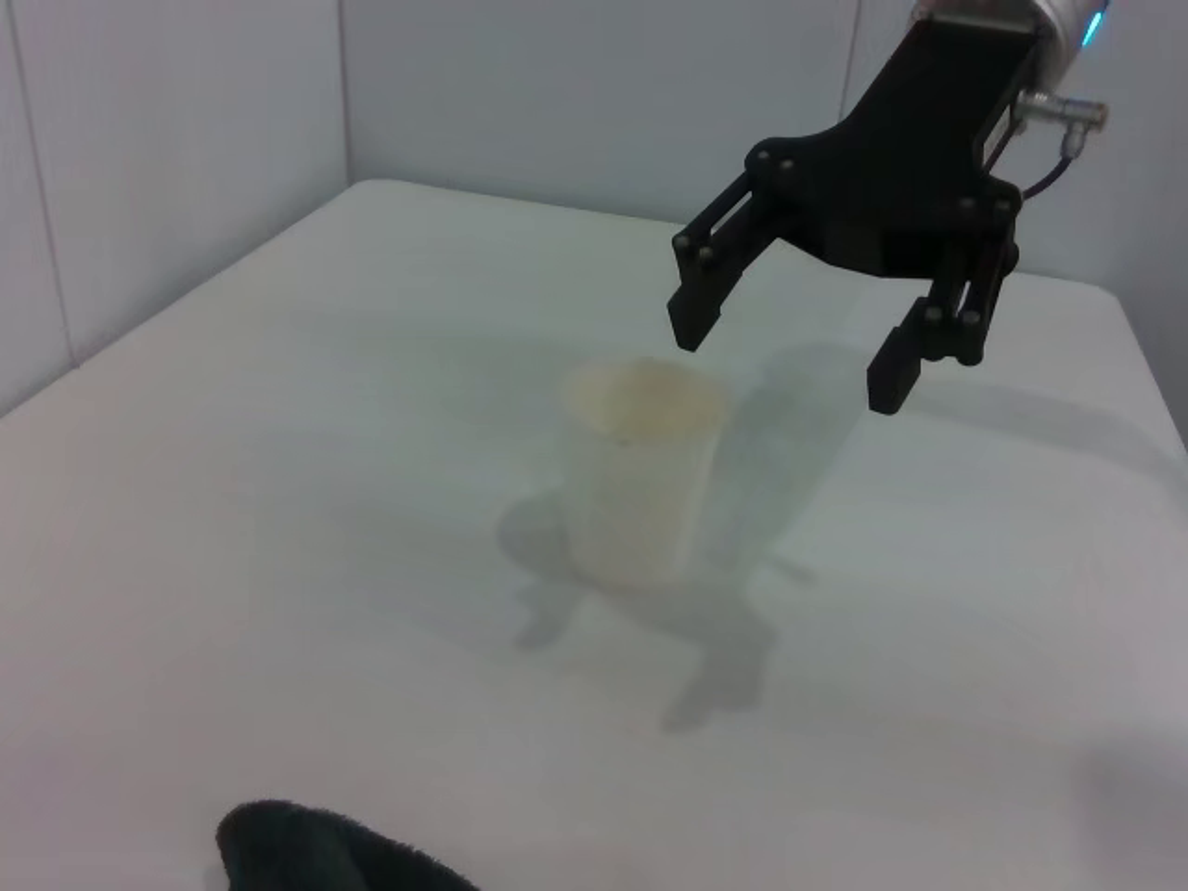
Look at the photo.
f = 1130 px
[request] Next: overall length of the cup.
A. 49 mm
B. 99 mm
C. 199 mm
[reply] B
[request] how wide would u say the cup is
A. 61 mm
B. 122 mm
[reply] A
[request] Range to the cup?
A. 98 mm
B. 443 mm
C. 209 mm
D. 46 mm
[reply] B
